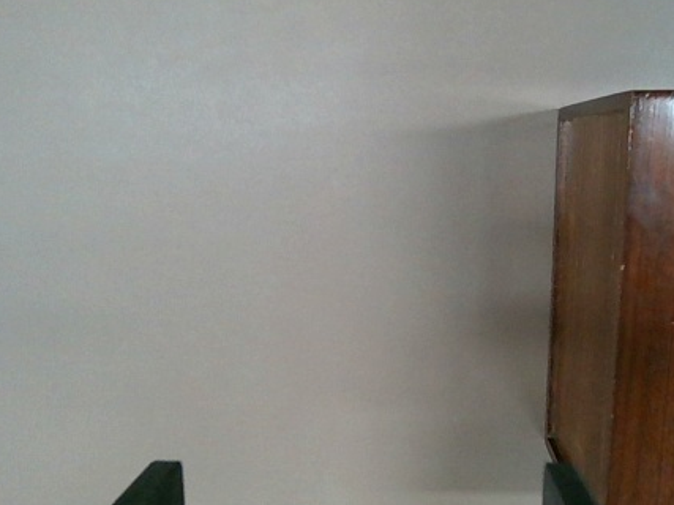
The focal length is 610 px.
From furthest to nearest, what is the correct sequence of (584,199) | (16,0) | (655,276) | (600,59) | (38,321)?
(38,321) → (16,0) → (600,59) → (584,199) → (655,276)

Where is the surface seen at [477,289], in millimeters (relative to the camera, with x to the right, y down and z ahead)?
(144, 38, 613)

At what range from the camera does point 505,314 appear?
61.3cm

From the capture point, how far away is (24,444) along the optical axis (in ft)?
2.33

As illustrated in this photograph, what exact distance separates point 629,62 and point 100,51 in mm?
512

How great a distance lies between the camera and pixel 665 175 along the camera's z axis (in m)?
0.37

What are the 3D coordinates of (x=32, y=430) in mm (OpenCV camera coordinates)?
(-334, 197, 707)

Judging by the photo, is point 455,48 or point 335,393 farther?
point 335,393

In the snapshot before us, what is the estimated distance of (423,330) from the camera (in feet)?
2.06

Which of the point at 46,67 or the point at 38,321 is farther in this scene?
the point at 38,321

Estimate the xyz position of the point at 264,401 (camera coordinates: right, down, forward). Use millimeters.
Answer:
(-76, 160, 665)

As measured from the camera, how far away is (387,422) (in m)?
0.65

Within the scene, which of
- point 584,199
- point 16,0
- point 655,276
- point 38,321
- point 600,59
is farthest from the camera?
point 38,321

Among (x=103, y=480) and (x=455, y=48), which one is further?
(x=103, y=480)

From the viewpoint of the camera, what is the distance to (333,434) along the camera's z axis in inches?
26.00

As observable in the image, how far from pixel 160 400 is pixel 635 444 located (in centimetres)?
48.5

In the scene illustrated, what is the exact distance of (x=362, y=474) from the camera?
26.13 inches

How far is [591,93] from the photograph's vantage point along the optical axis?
56.6 centimetres

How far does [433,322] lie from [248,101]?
288 mm

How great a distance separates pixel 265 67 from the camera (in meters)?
0.61

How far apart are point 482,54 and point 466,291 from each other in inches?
9.13

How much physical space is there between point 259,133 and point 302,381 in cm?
26.0

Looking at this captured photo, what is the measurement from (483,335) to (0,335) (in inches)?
20.31
